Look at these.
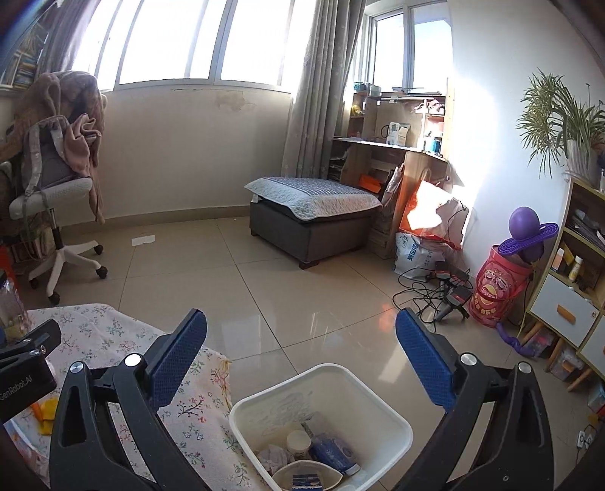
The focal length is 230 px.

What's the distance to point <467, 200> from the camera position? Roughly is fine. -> 110 cm.
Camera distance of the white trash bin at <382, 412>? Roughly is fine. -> 29 cm.
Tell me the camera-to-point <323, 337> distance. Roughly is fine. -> 78 cm.
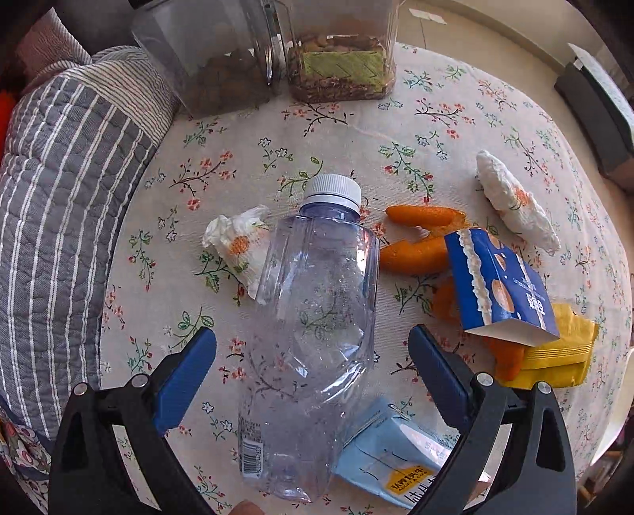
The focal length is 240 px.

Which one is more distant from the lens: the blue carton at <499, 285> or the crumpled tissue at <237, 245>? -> The crumpled tissue.
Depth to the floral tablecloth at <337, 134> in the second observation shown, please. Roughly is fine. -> 17 cm.
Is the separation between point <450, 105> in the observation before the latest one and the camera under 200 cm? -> Yes.
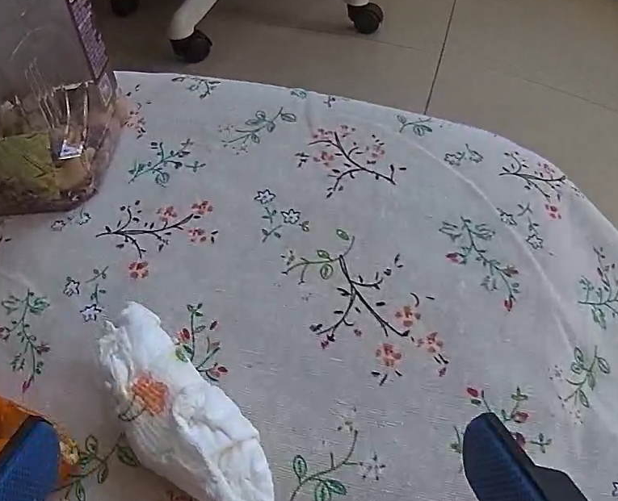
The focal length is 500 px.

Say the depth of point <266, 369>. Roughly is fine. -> 19 cm.
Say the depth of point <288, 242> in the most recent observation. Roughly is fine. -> 23 cm.
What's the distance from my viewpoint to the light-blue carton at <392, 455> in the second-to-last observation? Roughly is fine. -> 10 cm.
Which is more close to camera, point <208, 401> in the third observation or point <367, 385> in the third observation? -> Point <208, 401> in the third observation.
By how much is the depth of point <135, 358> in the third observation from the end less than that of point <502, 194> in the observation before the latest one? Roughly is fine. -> 6 cm.
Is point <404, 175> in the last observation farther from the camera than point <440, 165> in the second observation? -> Yes.
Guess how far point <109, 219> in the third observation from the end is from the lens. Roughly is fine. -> 131 cm.
